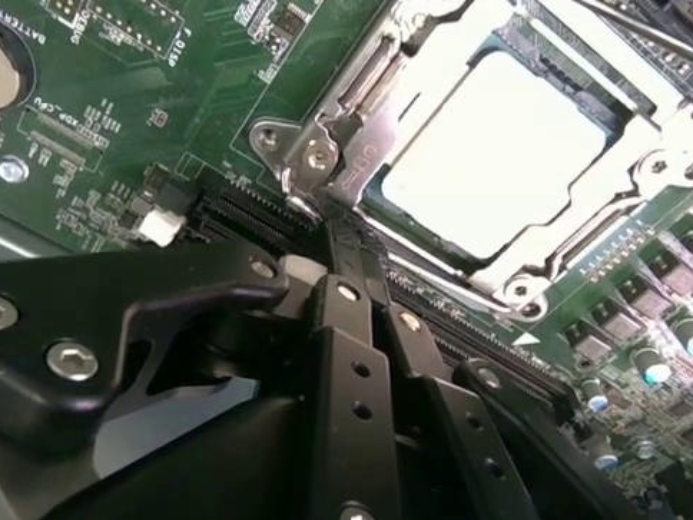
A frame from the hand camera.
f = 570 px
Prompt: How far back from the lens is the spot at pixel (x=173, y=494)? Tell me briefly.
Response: The distance between the lens and the spot at pixel (x=173, y=494) is 6.2 cm.

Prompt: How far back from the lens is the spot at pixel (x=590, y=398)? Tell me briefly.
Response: The distance between the lens and the spot at pixel (x=590, y=398) is 18.7 cm.

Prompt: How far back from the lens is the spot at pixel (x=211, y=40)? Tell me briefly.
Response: The distance between the lens and the spot at pixel (x=211, y=40) is 13.1 cm.

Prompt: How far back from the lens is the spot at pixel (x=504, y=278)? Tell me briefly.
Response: The distance between the lens and the spot at pixel (x=504, y=278) is 16.2 cm.

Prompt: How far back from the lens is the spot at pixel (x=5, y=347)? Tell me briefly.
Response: The distance between the lens and the spot at pixel (x=5, y=347) is 6.4 cm.

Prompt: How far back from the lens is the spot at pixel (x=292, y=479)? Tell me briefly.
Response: The distance between the lens and the spot at pixel (x=292, y=479) is 7.0 cm.

